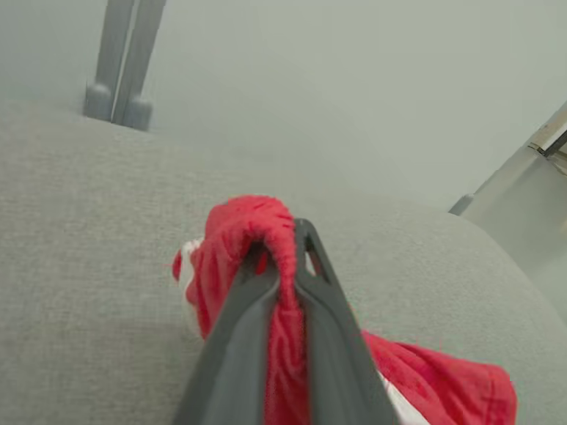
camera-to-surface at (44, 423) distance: 14.4cm.
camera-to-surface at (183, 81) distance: 61.4cm.
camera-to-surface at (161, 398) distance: 17.2cm.
